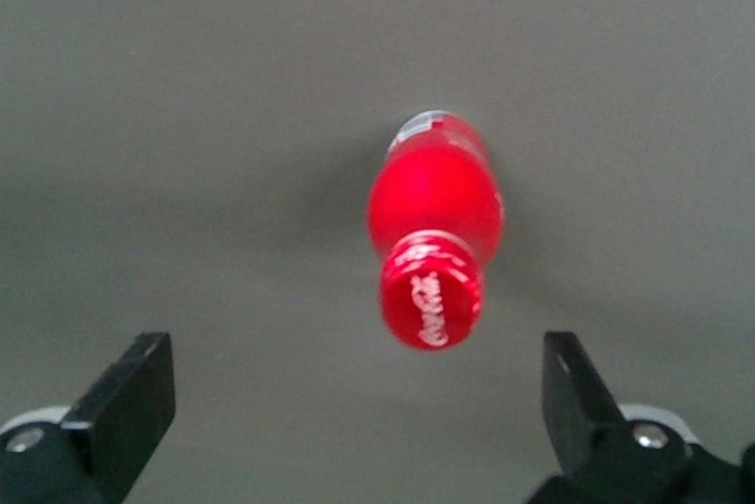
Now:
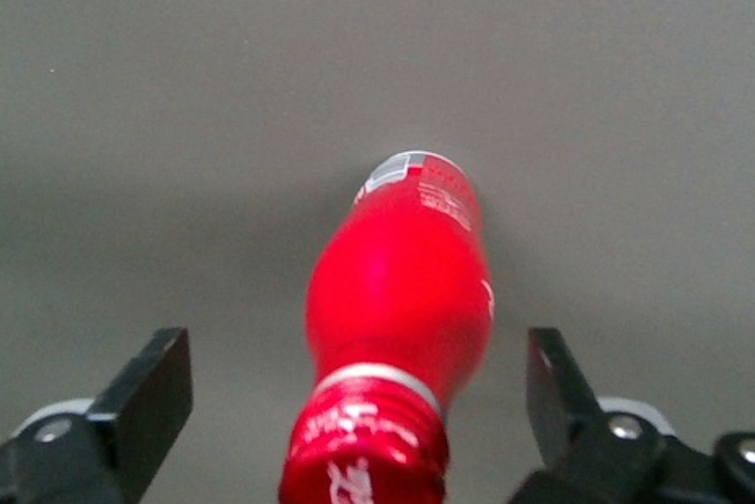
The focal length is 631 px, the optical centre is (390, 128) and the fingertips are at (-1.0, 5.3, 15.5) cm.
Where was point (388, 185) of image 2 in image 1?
[418, 134]
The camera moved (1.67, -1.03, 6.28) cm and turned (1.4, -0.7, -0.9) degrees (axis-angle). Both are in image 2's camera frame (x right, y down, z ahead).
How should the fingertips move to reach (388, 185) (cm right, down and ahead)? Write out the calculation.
Match in image 1: (418, 134)
Lens distortion: small
With the camera's turn undone = (418, 134) rotated by (-1.4, 0.7, 0.9) degrees = (426, 150)
Shift in x = 426 - 388 = 38 px
Pixels from centre = 426 - 390 = 36 px
Depth = (focal length * move right - pixels from centre * move ahead) / shift = (631 * 1.67 - 36 * 6.28) / 38 = (1053.77 - 226.08) / 38 = 827.69 / 38 = 21.8 cm
Right of the camera = (x - centre x) * depth / focal length = (388 - 390) * 21.8 / 631 = -0.1 cm
Down from the camera = (y - centre y) * depth / focal length = (185 - 128) * 21.8 / 631 = 2.0 cm
Offset = (right, down, depth) - fingertips = (-0.1, 2.0, 21.8) - (-1.0, 5.3, 15.5) = (0.9, -3.3, 6.3) cm
Between the fingers? no
